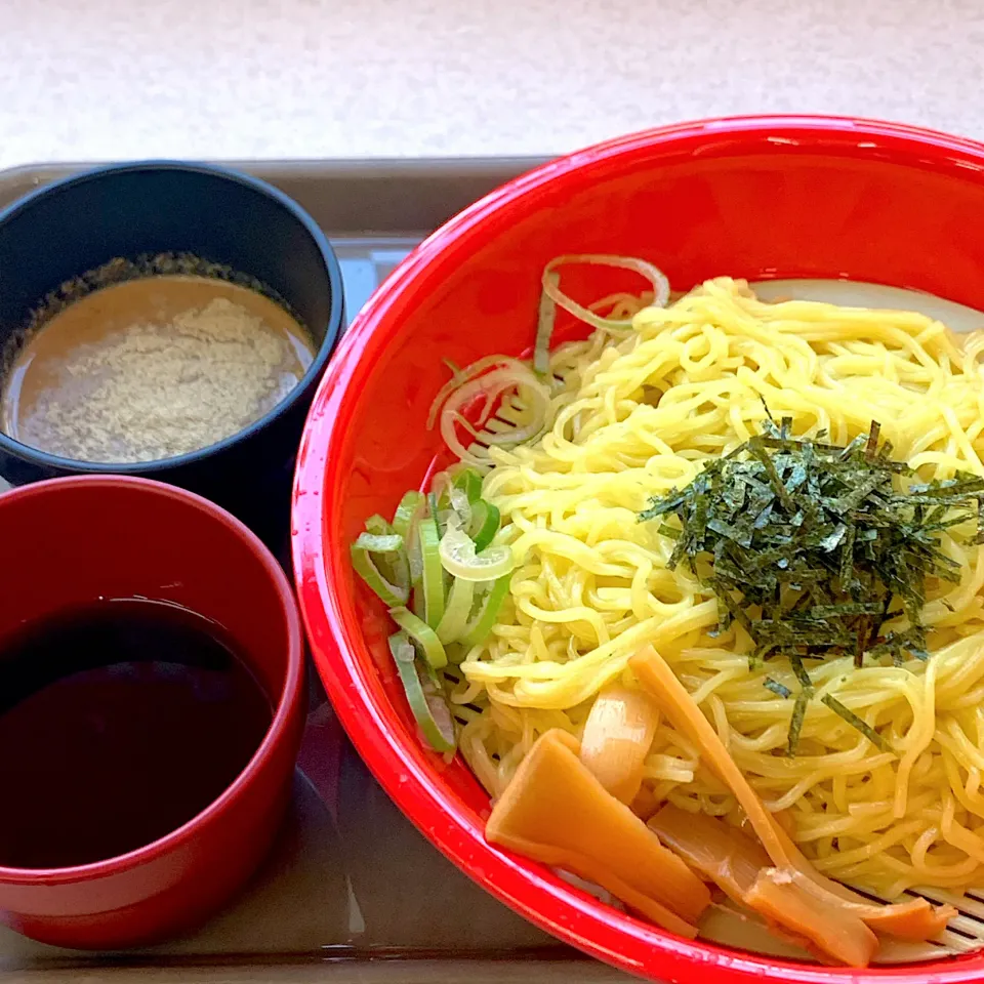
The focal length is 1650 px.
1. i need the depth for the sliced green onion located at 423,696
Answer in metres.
0.399 m
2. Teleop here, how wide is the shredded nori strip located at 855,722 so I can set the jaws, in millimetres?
3 mm
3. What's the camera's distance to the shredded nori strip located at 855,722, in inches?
15.0 in
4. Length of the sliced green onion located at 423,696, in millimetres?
31 mm
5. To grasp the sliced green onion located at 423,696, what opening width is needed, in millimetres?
8 mm
